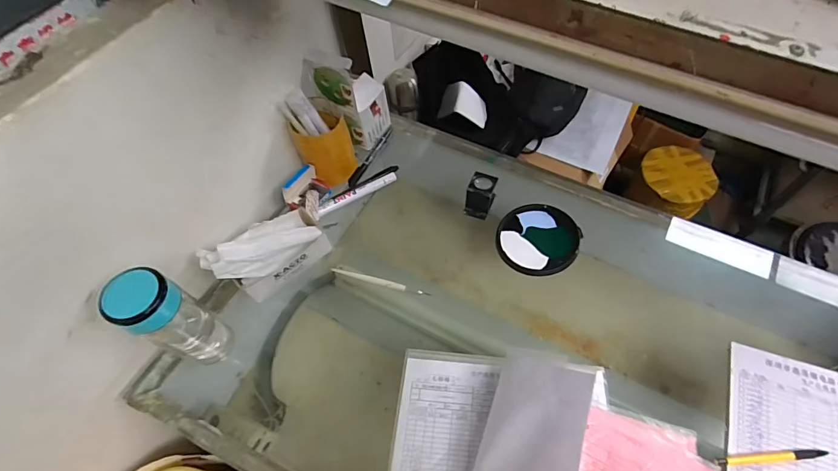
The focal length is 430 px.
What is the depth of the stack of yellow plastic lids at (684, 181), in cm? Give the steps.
Opposite edges: (650, 149), (702, 206)
Real size parallel to the image plane: about 24.8 cm
Size in the image = sqrt((702 - 650)^2 + (206 - 149)^2) = 77 px
Distance = focal length * real size / size in the image = 430 * 24.8 / 77 = 138.5 cm
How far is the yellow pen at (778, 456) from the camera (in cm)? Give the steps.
Opposite edges: (715, 461), (829, 453)
Real size parallel to the image plane: about 13.5 cm
Size in the image = sqrt((829 - 715)^2 + (461 - 453)^2) = 114 px
Distance = focal length * real size / size in the image = 430 * 13.5 / 114 = 50.9 cm
